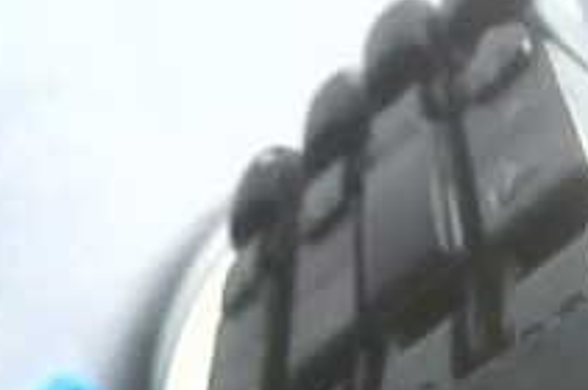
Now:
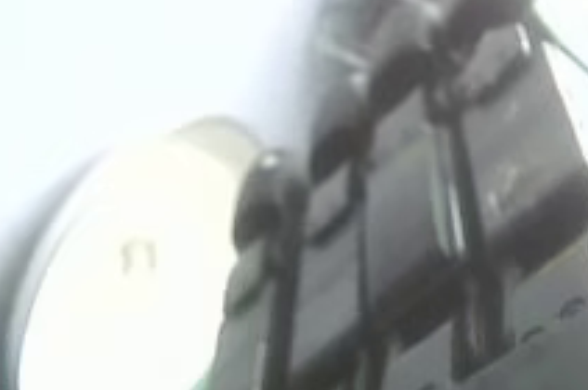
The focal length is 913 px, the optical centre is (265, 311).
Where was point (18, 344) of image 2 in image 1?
[163, 372]
